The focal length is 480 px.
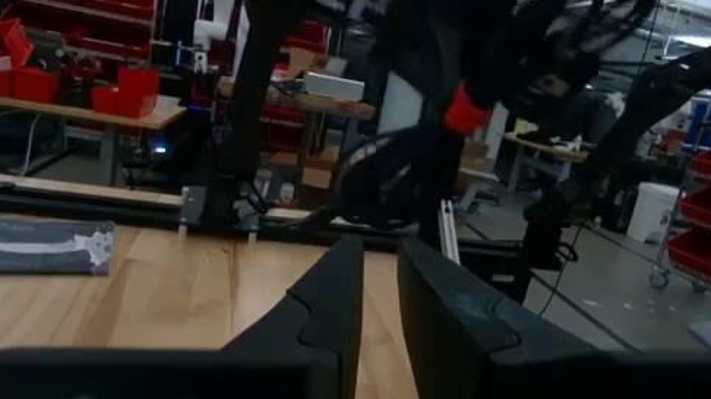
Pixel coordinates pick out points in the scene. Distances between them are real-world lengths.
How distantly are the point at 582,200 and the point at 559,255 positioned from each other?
0.416 ft

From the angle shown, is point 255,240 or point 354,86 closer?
point 255,240

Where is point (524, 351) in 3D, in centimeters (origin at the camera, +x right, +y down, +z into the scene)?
(2.1, 1.9, 6.0)

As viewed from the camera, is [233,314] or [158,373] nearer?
[158,373]

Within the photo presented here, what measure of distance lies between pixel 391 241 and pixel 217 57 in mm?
2277

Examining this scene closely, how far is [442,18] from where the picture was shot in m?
0.278

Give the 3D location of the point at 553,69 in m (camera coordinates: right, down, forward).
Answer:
(0.124, -0.081, 0.294)

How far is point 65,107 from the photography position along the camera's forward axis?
2.144 meters

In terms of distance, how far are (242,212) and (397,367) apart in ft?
1.406

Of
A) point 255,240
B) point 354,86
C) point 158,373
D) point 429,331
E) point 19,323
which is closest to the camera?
point 158,373

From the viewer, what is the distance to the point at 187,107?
2890 millimetres

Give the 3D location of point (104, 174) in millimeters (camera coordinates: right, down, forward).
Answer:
(-1309, -130, 2426)

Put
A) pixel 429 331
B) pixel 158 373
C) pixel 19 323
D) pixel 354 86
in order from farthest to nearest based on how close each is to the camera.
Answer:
pixel 354 86 > pixel 19 323 > pixel 429 331 > pixel 158 373

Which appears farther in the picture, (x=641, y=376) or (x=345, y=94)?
(x=345, y=94)

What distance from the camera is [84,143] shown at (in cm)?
386.0

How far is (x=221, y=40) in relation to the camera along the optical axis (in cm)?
273.6

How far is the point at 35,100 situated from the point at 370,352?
7.582 ft

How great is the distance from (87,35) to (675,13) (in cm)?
564.6

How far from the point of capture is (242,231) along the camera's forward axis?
0.804m

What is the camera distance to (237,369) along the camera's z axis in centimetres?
3.5

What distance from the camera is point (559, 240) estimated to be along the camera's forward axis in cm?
91.4

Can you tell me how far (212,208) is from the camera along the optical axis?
78.1cm

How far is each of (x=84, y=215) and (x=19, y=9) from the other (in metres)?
4.310
